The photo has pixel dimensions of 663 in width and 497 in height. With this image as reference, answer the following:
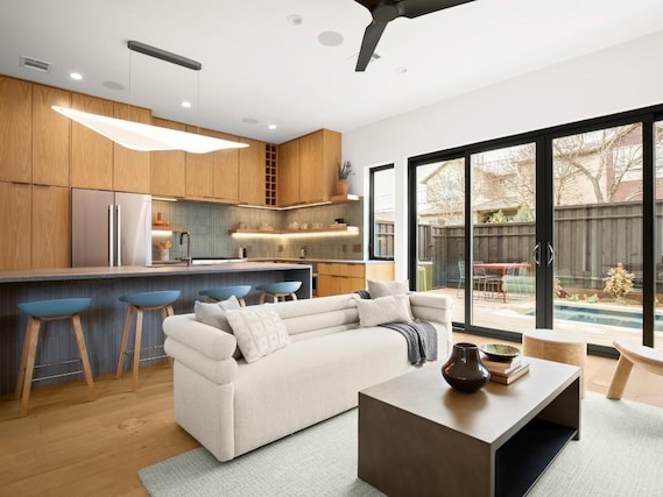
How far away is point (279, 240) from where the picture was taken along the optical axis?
25.4 feet

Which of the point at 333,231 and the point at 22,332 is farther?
the point at 333,231

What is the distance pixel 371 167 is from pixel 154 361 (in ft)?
13.9

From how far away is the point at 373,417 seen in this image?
5.88 feet

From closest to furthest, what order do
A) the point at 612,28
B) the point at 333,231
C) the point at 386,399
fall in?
the point at 386,399 → the point at 612,28 → the point at 333,231

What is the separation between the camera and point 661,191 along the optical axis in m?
3.58

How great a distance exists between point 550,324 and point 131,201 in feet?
17.8

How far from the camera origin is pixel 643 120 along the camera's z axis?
3.65m

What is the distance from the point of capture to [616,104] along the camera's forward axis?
3.67 meters

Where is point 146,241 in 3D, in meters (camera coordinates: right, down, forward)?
(-2.55, -0.10, 5.25)

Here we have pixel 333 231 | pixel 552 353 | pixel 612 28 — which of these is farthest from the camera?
pixel 333 231

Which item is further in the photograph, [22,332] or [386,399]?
[22,332]

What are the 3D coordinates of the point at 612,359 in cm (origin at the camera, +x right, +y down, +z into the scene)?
(281, 111, 381)

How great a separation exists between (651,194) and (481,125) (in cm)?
189

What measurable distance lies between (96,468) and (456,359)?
1.93 meters

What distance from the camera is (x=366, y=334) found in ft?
9.48

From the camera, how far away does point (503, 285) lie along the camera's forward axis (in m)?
4.75

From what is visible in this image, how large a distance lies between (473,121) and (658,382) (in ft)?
10.7

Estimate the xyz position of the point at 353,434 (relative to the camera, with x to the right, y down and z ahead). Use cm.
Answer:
(13, 112, 229)

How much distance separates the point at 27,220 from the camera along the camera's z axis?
14.8 ft

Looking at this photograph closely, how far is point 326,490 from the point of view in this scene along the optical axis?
178 cm

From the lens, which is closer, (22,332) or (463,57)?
(22,332)

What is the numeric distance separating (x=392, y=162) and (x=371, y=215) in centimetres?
97
